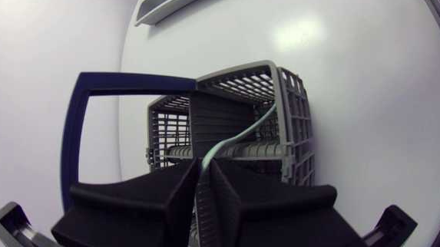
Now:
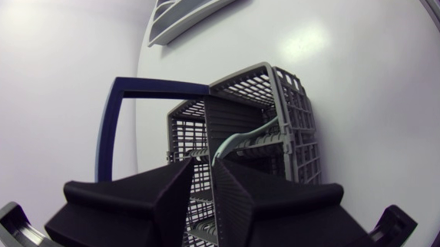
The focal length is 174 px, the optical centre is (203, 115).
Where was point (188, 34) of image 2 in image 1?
[177, 15]
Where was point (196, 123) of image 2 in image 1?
[180, 116]
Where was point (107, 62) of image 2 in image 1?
[93, 42]
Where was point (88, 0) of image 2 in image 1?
out of view
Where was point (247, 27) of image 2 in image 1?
[241, 11]
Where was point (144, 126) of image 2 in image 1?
[129, 109]
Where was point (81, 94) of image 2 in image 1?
[65, 76]
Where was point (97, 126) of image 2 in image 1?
hidden
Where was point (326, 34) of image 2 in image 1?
[328, 27]
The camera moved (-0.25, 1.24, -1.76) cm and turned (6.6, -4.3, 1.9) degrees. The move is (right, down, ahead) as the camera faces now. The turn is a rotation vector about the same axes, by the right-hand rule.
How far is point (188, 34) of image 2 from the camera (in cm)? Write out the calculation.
Same point in image 1: (177, 15)
Lens distortion: too large to triangulate
Depth ≈ 42.9 cm
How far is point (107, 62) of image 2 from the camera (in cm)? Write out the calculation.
Same point in image 1: (93, 42)
Lens distortion: too large to triangulate
Depth ≈ 67.6 cm
